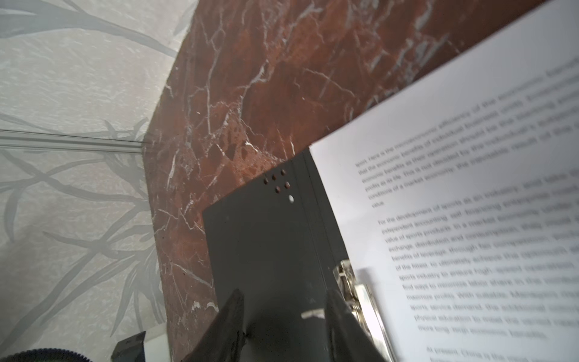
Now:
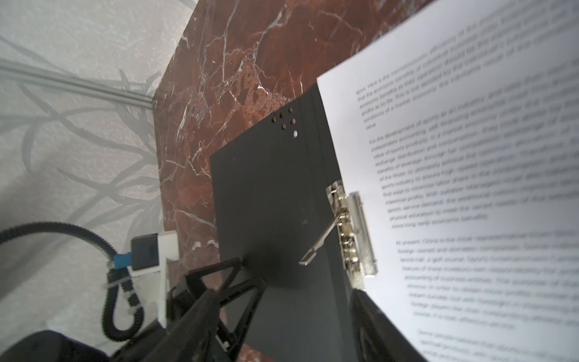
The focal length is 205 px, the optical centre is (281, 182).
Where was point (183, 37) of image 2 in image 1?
[166, 85]
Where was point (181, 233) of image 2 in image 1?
[178, 289]
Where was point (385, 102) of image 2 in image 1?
[391, 178]
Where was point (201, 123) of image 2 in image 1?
[190, 175]
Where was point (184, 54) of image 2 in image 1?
[169, 103]
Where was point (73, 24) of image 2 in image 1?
[52, 86]
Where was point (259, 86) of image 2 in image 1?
[247, 142]
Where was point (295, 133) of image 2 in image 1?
[290, 198]
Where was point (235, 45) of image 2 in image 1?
[219, 97]
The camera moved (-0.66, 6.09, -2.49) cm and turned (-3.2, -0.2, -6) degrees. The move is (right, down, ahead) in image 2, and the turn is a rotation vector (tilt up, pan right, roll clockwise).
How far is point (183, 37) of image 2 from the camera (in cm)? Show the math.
In image 1: (166, 85)
Lens distortion: small, but non-square pixels can throw off triangulation
Depth ≈ 49.4 cm
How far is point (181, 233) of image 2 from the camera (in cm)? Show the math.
In image 1: (178, 289)
Lens distortion: small, but non-square pixels can throw off triangulation
Depth ≈ 51.5 cm
